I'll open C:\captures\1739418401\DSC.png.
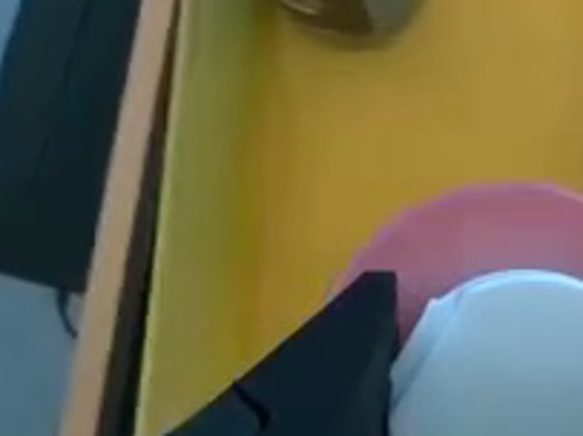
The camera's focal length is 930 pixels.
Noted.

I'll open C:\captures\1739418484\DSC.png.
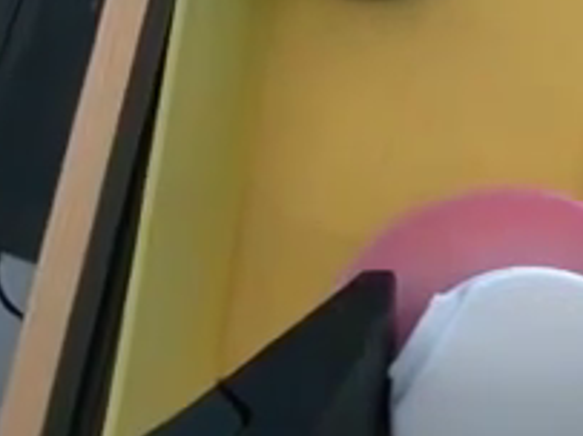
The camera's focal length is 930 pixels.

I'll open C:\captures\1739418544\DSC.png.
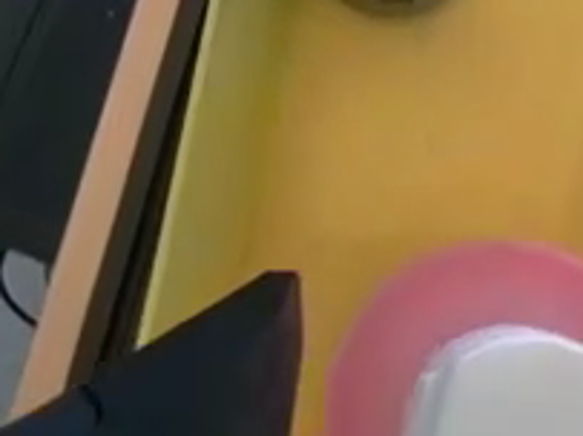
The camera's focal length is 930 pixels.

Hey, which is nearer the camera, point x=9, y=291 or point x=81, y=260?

point x=81, y=260

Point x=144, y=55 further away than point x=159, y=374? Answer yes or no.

Yes

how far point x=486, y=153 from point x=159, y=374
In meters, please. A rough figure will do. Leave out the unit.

0.20

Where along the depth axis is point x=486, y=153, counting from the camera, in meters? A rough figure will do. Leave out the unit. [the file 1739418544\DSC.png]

0.26

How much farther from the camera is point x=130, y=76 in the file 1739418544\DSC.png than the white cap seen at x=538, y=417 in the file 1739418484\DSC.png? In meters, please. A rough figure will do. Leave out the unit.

0.19

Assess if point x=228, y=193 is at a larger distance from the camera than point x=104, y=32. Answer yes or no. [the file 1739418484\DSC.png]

Yes

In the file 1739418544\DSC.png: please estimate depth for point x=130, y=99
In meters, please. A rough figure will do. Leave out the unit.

0.27

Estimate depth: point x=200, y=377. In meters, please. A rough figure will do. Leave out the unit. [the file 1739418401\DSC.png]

0.27

